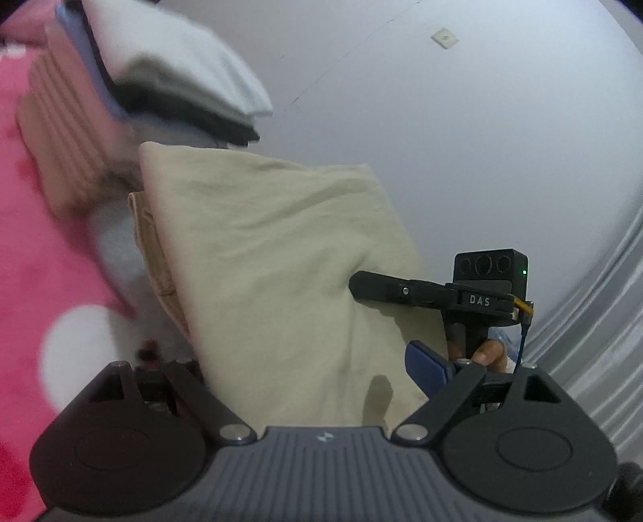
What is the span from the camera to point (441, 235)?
1093mm

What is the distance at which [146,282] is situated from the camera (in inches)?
8.39

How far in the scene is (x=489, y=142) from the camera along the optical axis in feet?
3.090

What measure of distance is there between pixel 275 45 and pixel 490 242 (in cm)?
120.6

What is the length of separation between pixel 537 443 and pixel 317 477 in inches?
1.95

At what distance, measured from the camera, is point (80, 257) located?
0.674 ft

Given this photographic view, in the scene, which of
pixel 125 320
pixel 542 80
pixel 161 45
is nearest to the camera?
pixel 161 45

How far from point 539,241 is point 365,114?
86.1cm

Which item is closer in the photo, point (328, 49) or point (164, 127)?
point (164, 127)

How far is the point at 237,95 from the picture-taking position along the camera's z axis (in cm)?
27.9

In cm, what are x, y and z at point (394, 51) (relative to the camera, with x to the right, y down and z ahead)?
(27.8, -88.1, 91.2)

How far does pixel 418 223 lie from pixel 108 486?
1.163 metres

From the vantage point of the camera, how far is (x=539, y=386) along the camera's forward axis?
7.4cm

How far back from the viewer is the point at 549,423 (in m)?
0.051

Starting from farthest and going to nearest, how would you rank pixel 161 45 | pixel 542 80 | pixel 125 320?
1. pixel 542 80
2. pixel 125 320
3. pixel 161 45

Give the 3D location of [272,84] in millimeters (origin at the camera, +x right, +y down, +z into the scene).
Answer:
(-210, -780, 1028)

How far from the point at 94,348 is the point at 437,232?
1.128m

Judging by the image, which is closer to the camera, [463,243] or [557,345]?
[557,345]

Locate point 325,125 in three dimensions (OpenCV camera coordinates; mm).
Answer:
(6, -576, 1052)

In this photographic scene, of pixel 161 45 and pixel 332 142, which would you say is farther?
pixel 332 142

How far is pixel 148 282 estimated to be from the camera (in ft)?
0.701

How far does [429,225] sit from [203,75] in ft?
3.361

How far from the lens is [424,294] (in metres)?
0.211
